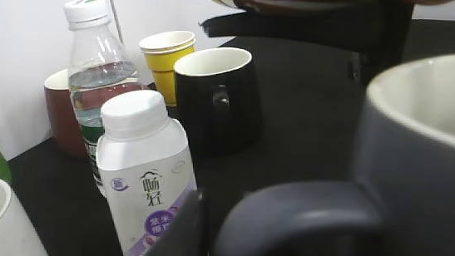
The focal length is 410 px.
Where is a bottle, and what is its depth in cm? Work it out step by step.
Position in the image: (143, 157)
Opposite edges: (104, 187), (191, 163)
Apparent span = √((191 - 104)² + (187 - 163)²) = 90 px
Real span ≈ 5.3 cm
Depth = focal length · real span / apparent span = 410 · 5.3 / 90 = 24.1 cm
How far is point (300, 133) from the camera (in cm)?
41.6
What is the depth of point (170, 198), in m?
0.25
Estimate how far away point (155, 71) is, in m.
0.51
